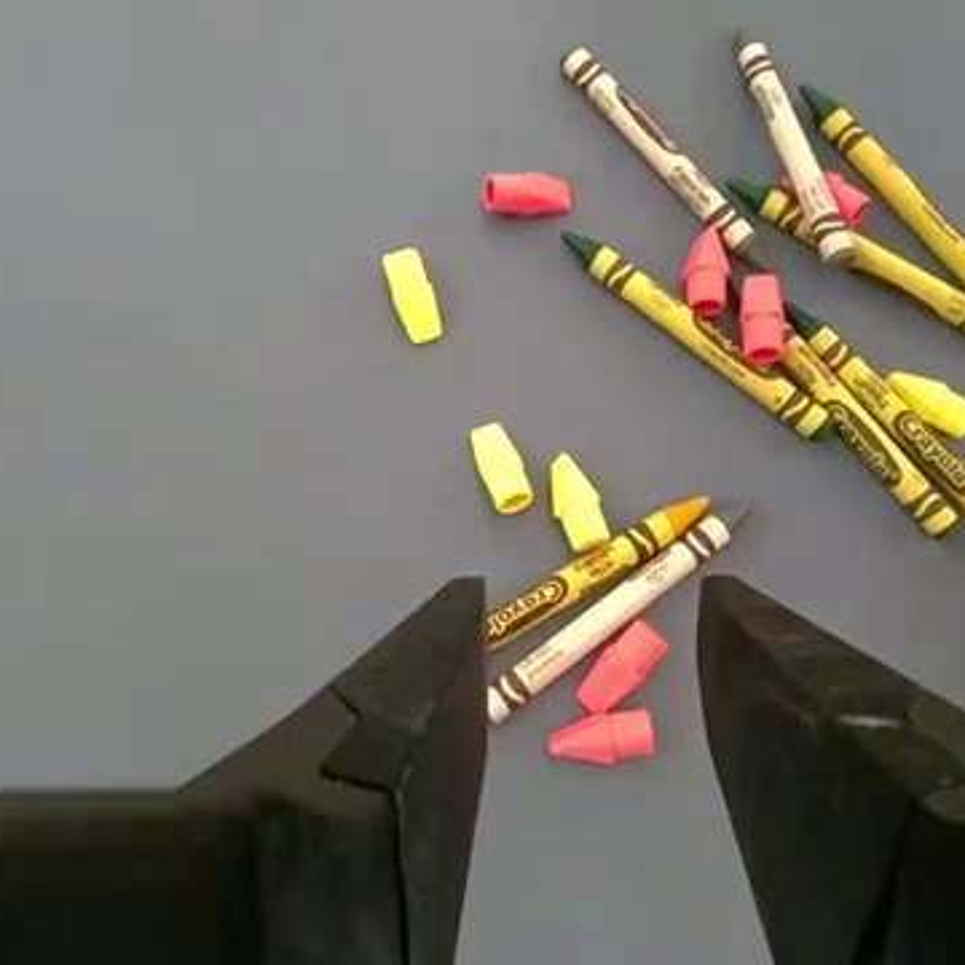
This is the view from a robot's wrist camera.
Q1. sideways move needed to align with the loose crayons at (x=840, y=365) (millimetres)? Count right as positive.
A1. 78

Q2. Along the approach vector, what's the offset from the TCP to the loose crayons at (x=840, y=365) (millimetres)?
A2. 141

